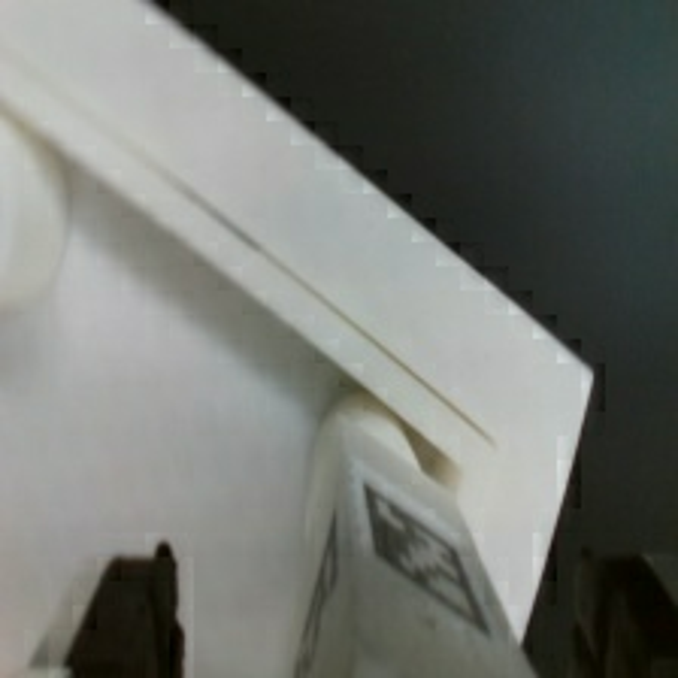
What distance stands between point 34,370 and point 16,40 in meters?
0.055

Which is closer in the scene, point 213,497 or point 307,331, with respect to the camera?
point 307,331

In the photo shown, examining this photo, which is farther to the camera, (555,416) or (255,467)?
(255,467)

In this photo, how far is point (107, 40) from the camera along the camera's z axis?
11.5cm

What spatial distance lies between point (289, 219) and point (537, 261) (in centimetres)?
8.2

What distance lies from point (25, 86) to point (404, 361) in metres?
0.100

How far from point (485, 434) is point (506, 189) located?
5.0cm

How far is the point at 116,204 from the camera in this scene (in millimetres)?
140

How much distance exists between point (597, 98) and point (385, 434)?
92 millimetres

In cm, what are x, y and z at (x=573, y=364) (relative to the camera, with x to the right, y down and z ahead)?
(6.0, 0.5, 12.5)

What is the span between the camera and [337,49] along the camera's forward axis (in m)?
0.145

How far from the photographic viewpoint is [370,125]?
0.482 ft

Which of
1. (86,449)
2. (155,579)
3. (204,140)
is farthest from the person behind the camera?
(86,449)

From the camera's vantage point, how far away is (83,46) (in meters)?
0.115

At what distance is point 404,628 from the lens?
62 mm

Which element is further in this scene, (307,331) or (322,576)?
(307,331)

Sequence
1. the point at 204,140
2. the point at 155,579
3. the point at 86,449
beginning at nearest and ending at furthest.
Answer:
the point at 155,579, the point at 204,140, the point at 86,449

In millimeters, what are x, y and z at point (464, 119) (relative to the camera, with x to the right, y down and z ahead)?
(37, -37, 148)

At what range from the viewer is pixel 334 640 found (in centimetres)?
6.4

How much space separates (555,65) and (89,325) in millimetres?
148

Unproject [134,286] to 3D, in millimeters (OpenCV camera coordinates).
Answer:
(-62, -8, 142)

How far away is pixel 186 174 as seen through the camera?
0.383ft

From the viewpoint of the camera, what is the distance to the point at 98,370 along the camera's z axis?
0.142 metres
